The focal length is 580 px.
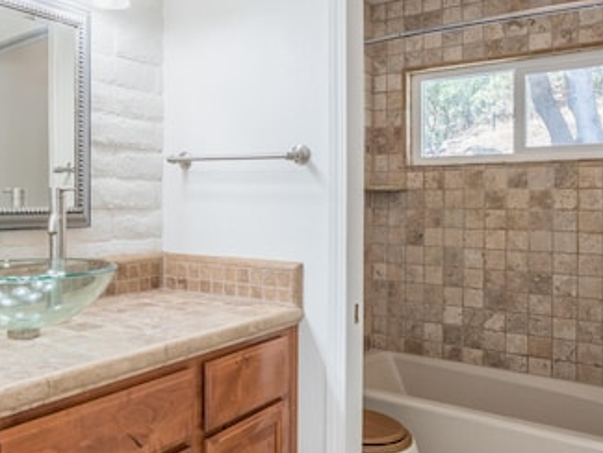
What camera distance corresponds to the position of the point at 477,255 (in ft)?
10.6

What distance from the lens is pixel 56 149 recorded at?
5.25 feet

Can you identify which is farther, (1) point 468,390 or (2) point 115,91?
(1) point 468,390

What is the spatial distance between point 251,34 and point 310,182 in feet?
1.69

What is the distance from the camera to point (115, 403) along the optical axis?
3.61ft

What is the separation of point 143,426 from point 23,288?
378 mm

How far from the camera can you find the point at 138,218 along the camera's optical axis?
190cm

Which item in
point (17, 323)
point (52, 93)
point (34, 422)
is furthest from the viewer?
point (52, 93)

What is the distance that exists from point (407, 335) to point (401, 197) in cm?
78

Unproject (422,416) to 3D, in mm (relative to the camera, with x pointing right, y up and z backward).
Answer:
(504, -827, -2668)

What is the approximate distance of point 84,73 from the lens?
5.47 feet

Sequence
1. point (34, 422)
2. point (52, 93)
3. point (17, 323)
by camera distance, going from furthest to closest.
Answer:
point (52, 93) → point (17, 323) → point (34, 422)

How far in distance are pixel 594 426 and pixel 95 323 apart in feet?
8.02

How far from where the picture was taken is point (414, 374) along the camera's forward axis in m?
3.35

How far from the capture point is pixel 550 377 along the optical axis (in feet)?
10.1

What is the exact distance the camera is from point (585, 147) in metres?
3.01

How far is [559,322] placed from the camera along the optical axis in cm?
306

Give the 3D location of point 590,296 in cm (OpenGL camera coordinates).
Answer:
(133, -32, -299)

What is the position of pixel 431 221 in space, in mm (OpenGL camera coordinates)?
(687, 30, -3341)

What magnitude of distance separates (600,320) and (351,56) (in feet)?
6.56

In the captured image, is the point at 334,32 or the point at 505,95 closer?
the point at 334,32

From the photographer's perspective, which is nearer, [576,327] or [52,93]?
[52,93]

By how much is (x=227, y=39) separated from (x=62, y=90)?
0.55 metres
